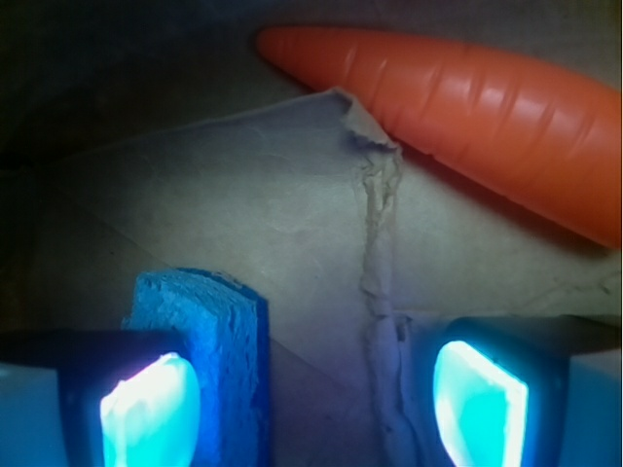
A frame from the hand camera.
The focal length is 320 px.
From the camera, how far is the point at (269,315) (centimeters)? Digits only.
8.6
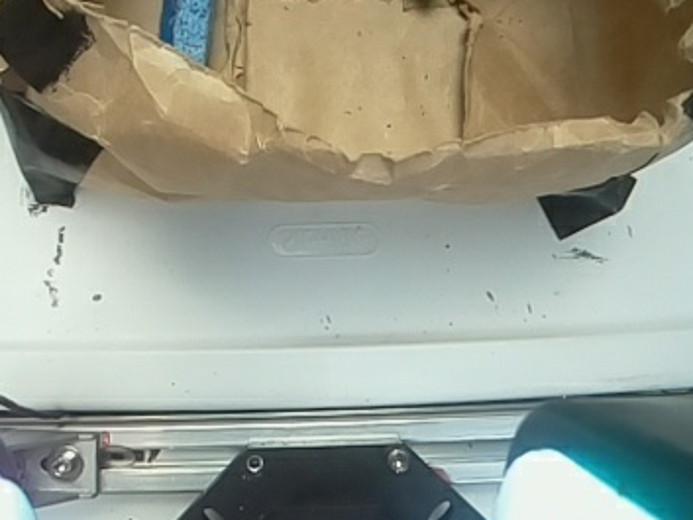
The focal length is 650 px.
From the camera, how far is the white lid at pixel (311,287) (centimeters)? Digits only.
29.7
